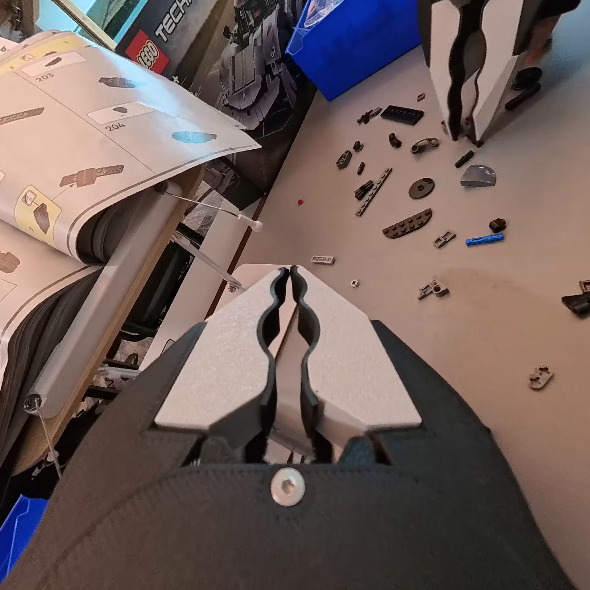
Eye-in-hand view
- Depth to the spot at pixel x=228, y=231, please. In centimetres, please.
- The range from the camera to the spot at pixel x=228, y=231 is 52.9 centimetres.
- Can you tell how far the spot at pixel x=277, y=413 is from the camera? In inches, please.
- From the lens, the spot at pixel x=277, y=413 is about 10.7 inches away.
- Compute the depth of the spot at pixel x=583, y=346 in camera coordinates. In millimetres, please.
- Measured from the camera, the spot at pixel x=583, y=346 is 158 millimetres away.
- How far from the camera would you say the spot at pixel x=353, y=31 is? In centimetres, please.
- The spot at pixel x=353, y=31 is at a depth of 38.2 centimetres.
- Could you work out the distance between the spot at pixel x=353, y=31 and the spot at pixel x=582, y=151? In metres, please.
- The Euclidean distance from the spot at pixel x=353, y=31 to the spot at pixel x=582, y=151 measures 0.341 metres.
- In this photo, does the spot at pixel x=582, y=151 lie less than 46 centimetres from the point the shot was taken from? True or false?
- True
